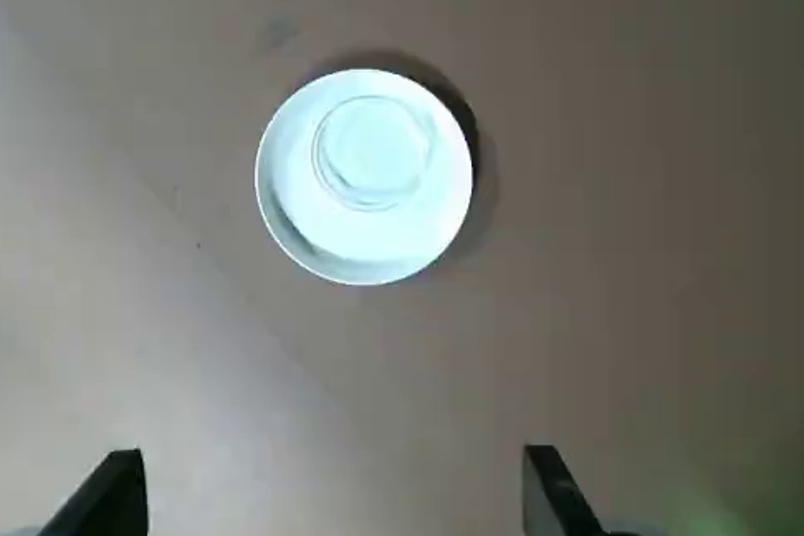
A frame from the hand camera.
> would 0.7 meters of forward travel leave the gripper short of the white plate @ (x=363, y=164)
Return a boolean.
False
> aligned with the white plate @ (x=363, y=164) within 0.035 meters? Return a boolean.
False
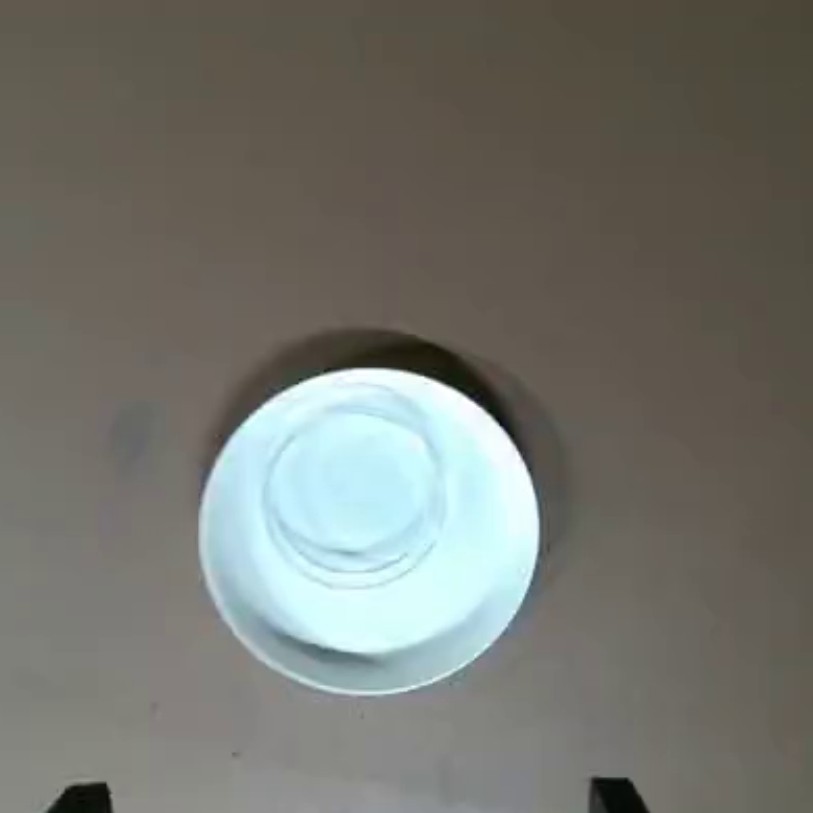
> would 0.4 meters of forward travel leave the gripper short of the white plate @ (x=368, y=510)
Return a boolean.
False
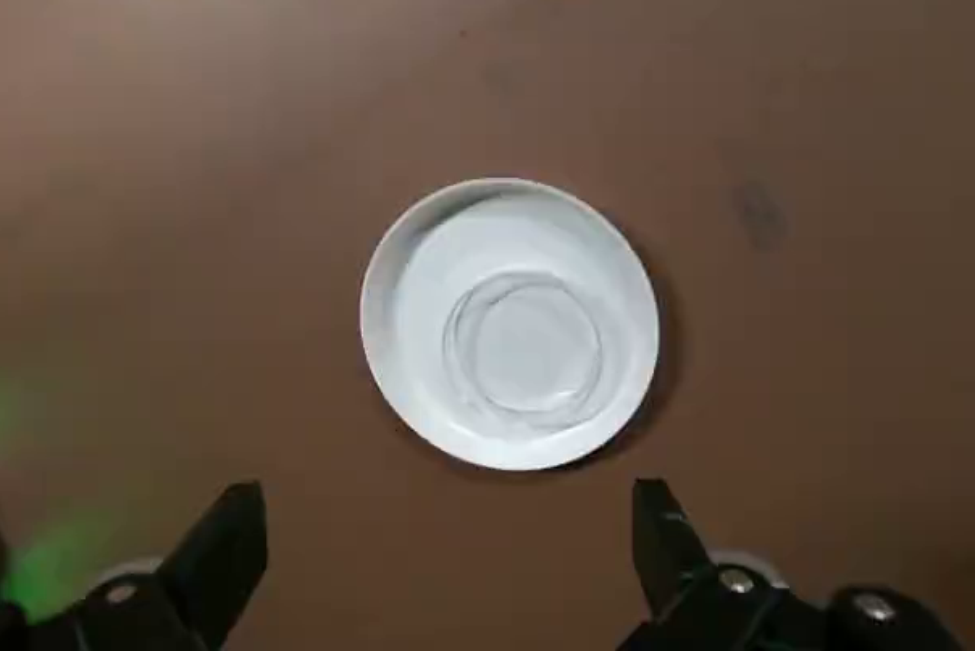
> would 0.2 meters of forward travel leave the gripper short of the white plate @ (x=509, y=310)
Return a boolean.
True
